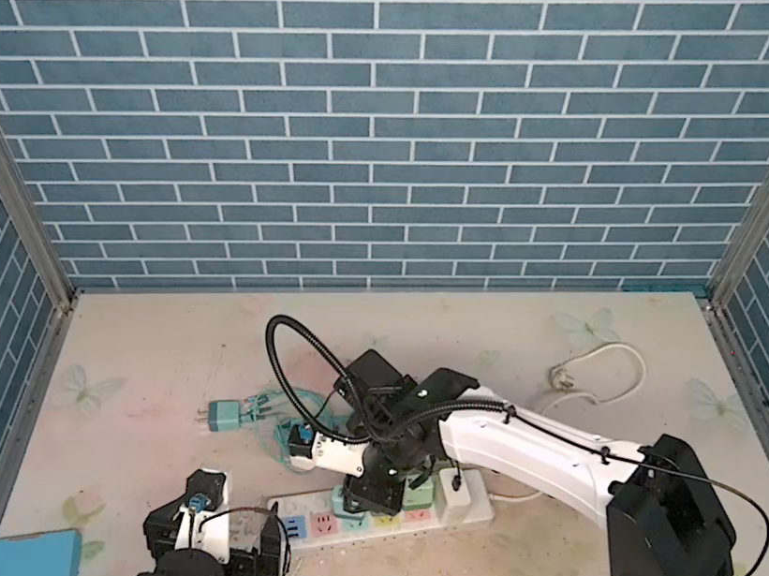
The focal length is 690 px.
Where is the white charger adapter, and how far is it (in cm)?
(459, 503), 88.4 cm
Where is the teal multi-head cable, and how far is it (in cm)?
(291, 404), 78.1 cm
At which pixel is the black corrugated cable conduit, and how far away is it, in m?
(278, 318), 0.746 m
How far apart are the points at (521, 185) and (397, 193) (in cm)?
19.8
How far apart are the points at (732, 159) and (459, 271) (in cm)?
46.9
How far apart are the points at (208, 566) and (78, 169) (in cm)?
76.6
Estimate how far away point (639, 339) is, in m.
1.186
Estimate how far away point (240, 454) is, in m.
1.038
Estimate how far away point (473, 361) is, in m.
1.151
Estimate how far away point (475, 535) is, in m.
0.944
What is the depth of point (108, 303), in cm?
124.3
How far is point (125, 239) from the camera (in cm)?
119.0
